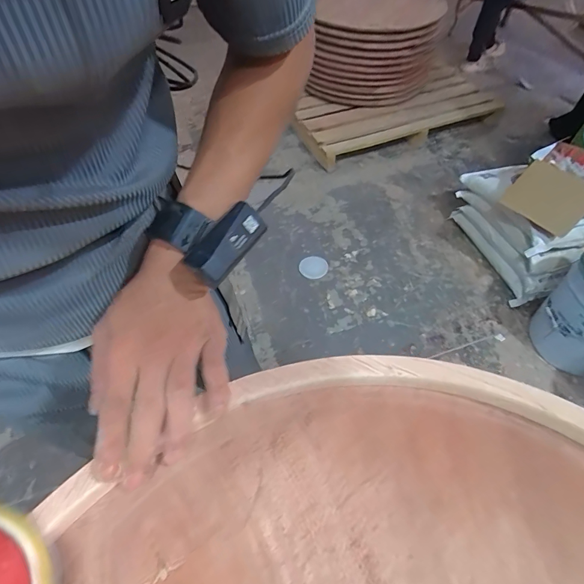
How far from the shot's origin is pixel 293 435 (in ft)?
0.905

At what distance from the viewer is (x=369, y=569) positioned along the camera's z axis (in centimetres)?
22.8

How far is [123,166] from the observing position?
0.936 ft

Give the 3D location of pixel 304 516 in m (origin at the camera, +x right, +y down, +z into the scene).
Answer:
(0.009, 0.153, 0.245)

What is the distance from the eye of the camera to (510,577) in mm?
226

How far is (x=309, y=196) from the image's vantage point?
177.3 centimetres

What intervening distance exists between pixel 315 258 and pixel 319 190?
0.472 meters

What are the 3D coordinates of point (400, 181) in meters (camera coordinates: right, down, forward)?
(0.542, -0.551, 1.790)

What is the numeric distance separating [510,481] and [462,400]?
0.201 feet

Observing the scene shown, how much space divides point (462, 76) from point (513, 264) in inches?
55.60

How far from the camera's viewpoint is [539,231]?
49.04 inches

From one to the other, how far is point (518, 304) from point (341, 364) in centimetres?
140.6

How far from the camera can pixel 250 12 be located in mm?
245

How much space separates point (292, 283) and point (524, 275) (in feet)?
2.853

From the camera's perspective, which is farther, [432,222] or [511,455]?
[432,222]

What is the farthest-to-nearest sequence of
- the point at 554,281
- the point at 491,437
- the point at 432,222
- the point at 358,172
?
the point at 358,172
the point at 432,222
the point at 554,281
the point at 491,437

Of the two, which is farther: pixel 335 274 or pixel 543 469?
pixel 335 274

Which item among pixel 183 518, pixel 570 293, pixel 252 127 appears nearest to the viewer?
pixel 183 518

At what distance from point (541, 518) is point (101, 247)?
39.2cm

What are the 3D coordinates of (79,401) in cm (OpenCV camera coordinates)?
(-26.4, 13.6, 44.6)

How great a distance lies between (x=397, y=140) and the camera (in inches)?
74.04

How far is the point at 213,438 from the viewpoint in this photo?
274 mm

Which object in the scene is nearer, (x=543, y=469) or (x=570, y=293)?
(x=543, y=469)
